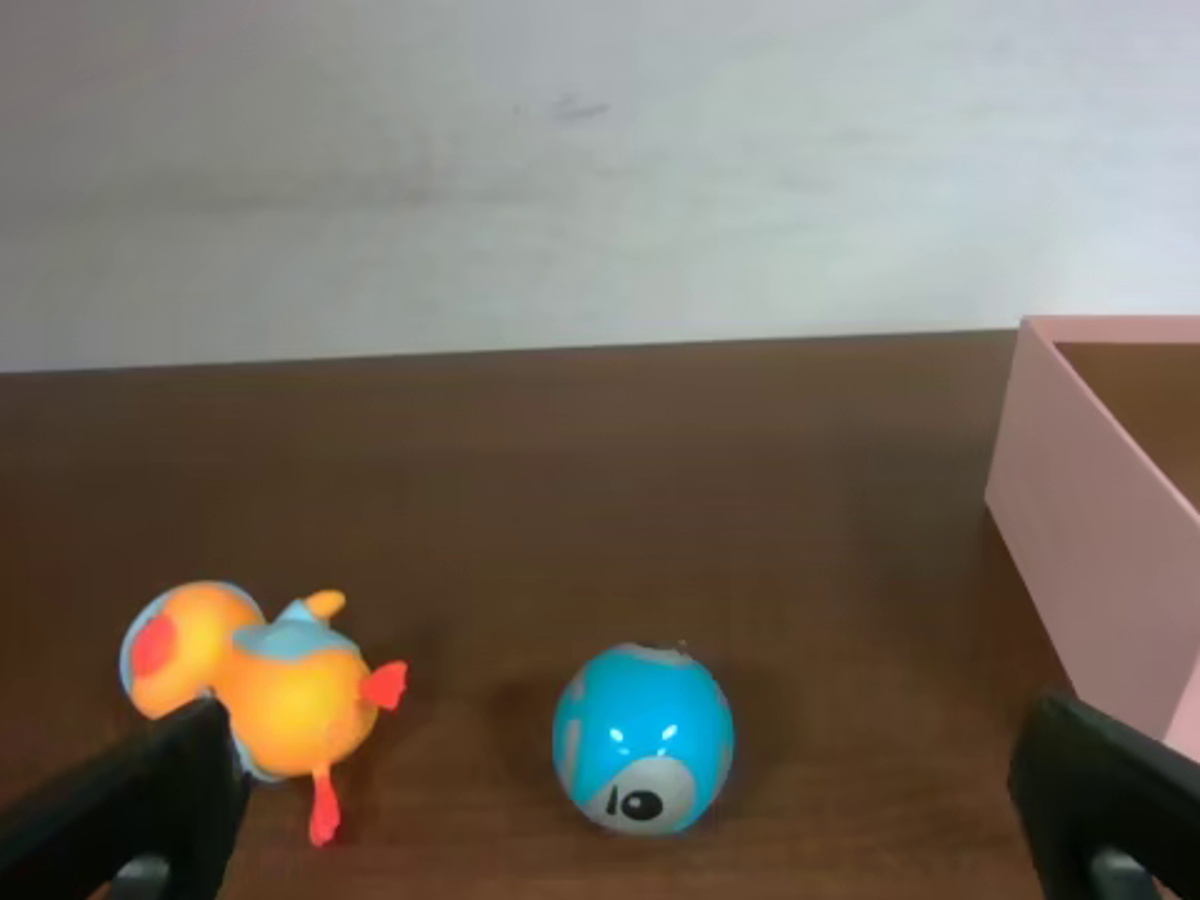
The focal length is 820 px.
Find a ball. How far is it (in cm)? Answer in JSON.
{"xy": [641, 713], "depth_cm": 24.4}
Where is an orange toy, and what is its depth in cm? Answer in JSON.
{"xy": [286, 673], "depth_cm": 27.3}
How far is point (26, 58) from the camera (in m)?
0.521
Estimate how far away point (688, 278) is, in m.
0.598
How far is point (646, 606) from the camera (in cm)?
36.7
